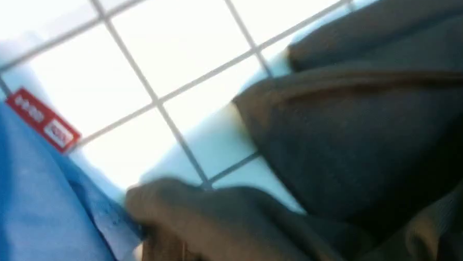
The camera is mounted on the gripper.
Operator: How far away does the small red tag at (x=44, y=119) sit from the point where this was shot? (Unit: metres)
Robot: 0.181 metres.
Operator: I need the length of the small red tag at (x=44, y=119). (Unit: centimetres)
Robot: 3.0 centimetres.
